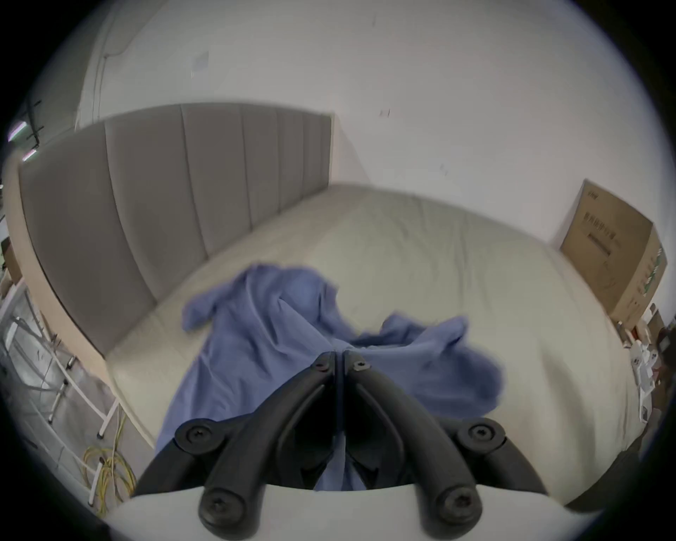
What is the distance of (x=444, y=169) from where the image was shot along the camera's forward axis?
2.701ft

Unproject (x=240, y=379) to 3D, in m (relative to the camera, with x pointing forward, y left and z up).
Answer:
(0.217, 0.128, -0.141)

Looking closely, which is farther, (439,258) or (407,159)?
(407,159)

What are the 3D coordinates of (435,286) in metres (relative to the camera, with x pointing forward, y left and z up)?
(0.379, -0.200, -0.031)

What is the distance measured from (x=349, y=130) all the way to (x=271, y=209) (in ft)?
2.185

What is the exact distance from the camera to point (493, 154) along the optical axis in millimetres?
673

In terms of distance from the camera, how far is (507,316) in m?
0.310

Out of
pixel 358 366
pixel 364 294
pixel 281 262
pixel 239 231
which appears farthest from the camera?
pixel 239 231

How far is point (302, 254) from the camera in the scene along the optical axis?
450 mm

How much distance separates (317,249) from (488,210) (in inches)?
37.88

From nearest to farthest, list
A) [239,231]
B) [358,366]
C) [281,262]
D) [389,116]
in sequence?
[358,366], [281,262], [239,231], [389,116]

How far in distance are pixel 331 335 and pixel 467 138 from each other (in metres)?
1.049

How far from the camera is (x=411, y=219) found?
66.5 centimetres

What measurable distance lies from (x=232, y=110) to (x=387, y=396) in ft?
1.749

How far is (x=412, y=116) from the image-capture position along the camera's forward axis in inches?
28.65

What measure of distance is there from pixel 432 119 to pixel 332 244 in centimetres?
82.8

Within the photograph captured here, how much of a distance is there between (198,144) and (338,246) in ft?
1.278

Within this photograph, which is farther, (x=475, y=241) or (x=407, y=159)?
(x=407, y=159)

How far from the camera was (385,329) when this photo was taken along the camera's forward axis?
28.6 centimetres

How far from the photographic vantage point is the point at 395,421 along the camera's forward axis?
0.172ft

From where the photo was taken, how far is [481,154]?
0.702 metres

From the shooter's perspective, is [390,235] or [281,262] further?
[390,235]

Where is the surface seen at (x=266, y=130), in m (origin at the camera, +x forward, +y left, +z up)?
(0.425, 0.190, 0.376)
